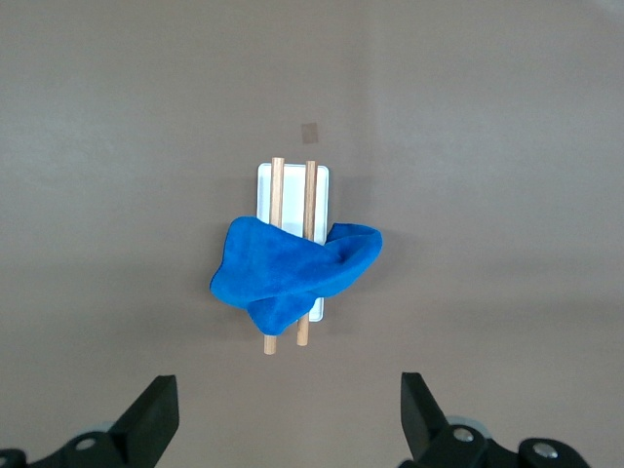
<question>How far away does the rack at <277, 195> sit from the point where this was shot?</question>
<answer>0.443 m</answer>
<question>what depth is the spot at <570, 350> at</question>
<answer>0.631 m</answer>
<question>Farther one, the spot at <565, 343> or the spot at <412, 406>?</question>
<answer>The spot at <565, 343></answer>
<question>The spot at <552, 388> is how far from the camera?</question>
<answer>0.637 m</answer>
